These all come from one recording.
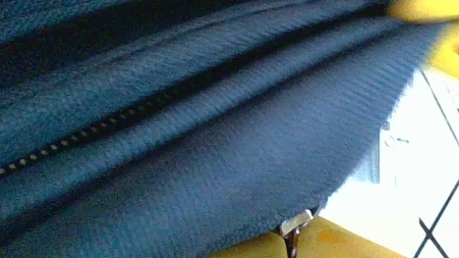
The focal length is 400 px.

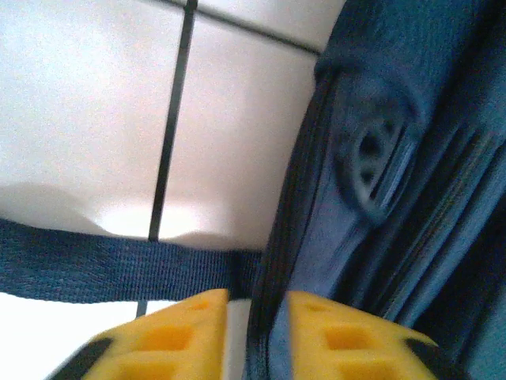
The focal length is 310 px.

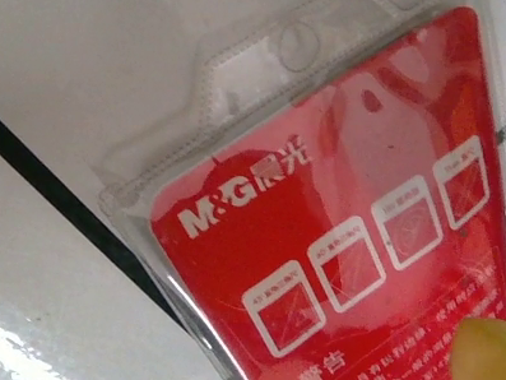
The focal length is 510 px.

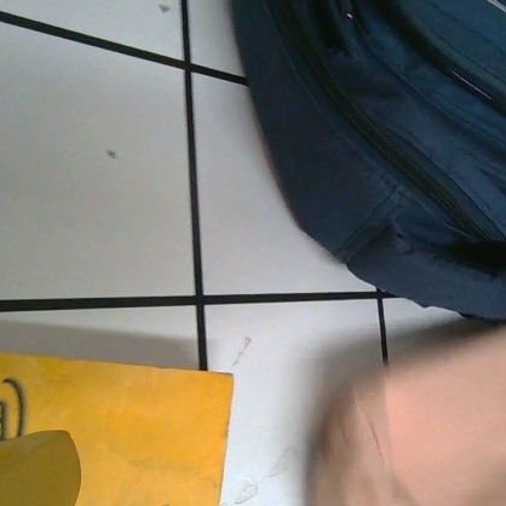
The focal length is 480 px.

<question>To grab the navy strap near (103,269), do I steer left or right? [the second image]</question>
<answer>left</answer>
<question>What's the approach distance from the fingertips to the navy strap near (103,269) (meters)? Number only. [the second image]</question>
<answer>0.024</answer>
